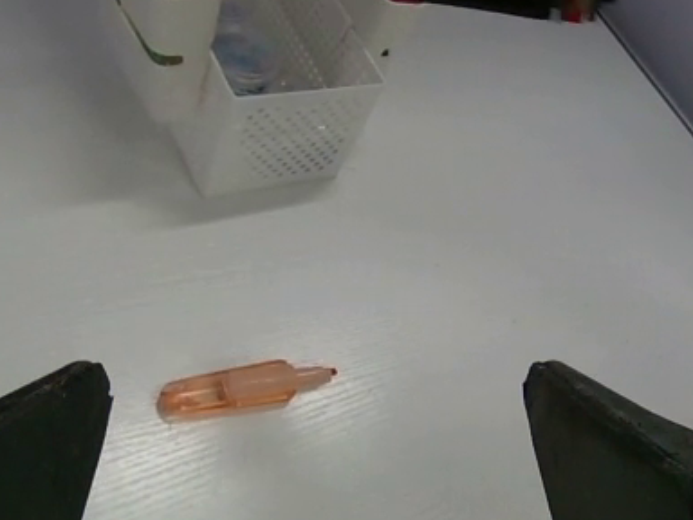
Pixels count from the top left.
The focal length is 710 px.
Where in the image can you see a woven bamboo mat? I can't see the woven bamboo mat here.
Point to the slim translucent orange marker, then give the depth in cm. (244, 390), 43.0cm
How much reach is still needed along the approach axis to get level with the white perforated plastic organizer? 30.8cm
